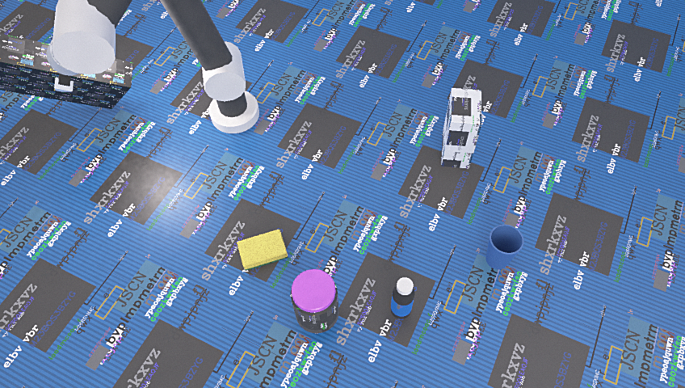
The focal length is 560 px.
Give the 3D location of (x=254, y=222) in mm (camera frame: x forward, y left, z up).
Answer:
(1271, 200, -65)

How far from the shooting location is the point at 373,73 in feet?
4.950

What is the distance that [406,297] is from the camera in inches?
41.74

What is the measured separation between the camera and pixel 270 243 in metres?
1.213

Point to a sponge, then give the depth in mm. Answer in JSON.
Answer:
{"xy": [262, 250], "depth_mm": 1205}

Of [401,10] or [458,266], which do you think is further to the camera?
[401,10]

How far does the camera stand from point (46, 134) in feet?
4.666

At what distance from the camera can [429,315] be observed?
1145 millimetres

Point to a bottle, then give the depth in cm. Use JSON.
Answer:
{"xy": [402, 298], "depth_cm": 106.2}

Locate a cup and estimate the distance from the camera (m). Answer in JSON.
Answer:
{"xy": [505, 243], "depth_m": 1.190}

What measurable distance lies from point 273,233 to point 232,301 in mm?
168

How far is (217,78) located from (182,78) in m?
0.306

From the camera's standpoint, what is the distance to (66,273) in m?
1.215

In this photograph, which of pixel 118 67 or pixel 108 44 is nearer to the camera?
pixel 108 44

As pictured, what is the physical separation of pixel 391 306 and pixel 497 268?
0.247 m

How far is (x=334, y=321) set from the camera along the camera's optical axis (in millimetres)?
1121

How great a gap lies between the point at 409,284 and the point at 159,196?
0.633 metres

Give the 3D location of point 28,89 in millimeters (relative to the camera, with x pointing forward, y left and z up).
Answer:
(1273, 710, 237)

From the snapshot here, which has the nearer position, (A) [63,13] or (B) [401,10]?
(A) [63,13]

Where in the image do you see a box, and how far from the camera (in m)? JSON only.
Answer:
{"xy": [461, 128], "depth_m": 1.215}

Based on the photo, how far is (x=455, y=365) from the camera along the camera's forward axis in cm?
109.0
